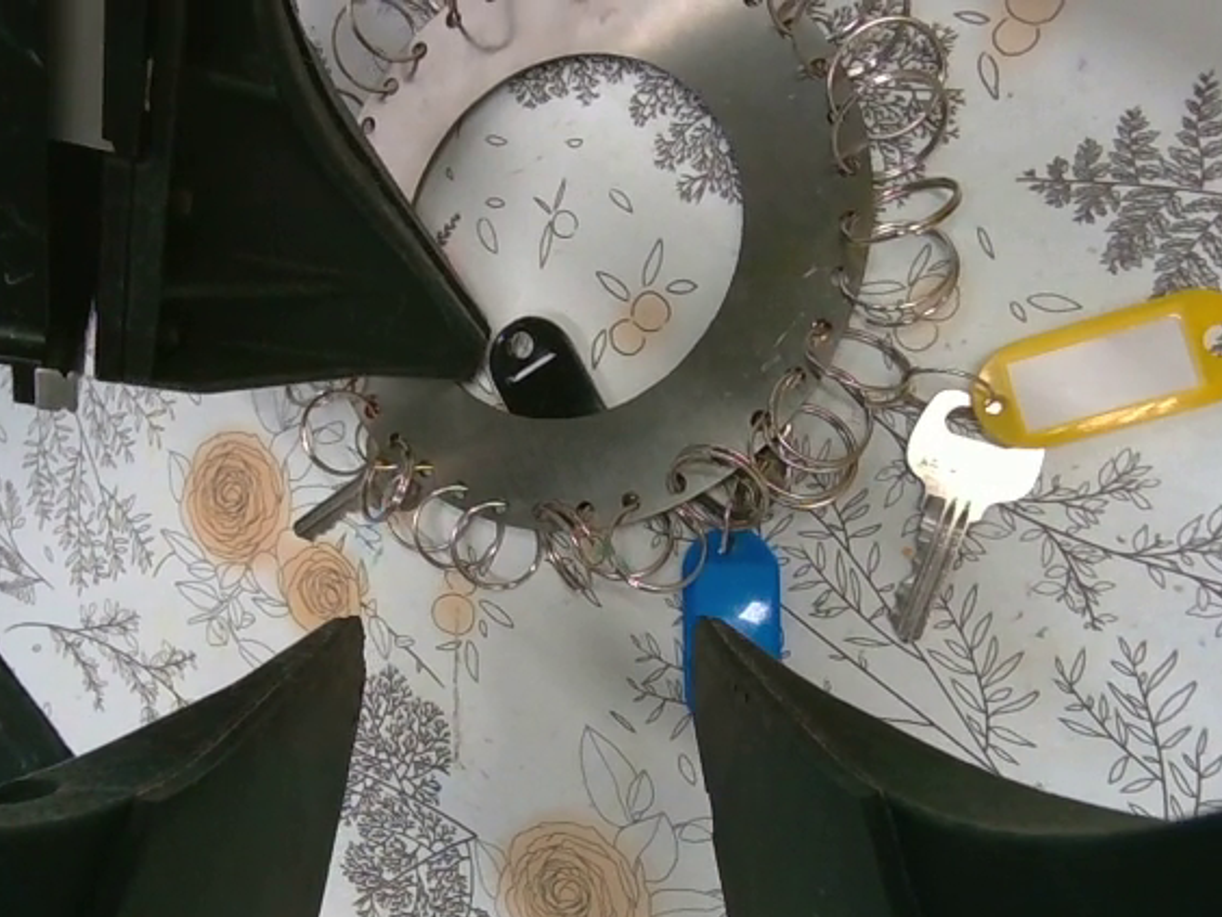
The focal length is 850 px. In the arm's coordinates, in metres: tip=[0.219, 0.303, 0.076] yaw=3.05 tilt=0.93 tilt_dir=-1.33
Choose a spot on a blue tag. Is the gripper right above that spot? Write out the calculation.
Blue tag: at (735, 590)
Spot straight below the gripper: (630, 605)
Offset right in the picture: about 0.026 m
Offset up in the picture: about 0.005 m
Picture right, in the arm's axes = (cos(yaw), sin(yaw)) = (cos(3.05), sin(3.05)) = (-0.996, 0.091)
Picture up, in the arm's axes = (-sin(yaw), cos(yaw)) = (-0.091, -0.996)
Move = offset right * picture right + offset up * picture up = 0.026 * (-0.996, 0.091) + 0.005 * (-0.091, -0.996) = (-0.026, -0.003) m
Goal = tip + move = (0.219, 0.303) + (-0.026, -0.003) = (0.193, 0.300) m
Length of the move = sqrt((-0.026)^2 + (-0.003)^2) = 0.026 m
Lined up (within 0.02 m)? 0.026 >= 0.02, so no
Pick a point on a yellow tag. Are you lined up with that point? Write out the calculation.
Yellow tag: at (1145, 363)
Spot straight below the gripper: (630, 605)
Offset right in the picture: about 0.103 m
Offset up in the picture: about 0.051 m
Picture right, in the arm's axes = (cos(yaw), sin(yaw)) = (cos(3.05), sin(3.05)) = (-0.996, 0.091)
Picture up, in the arm's axes = (-sin(yaw), cos(yaw)) = (-0.091, -0.996)
Move = offset right * picture right + offset up * picture up = 0.103 * (-0.996, 0.091) + 0.051 * (-0.091, -0.996) = (-0.107, -0.041) m
Goal = tip + move = (0.219, 0.303) + (-0.107, -0.041) = (0.112, 0.262) m
Length of the move = sqrt((-0.107)^2 + (-0.041)^2) = 0.115 m
Lined up (within 0.02 m)? 0.115 >= 0.02, so no
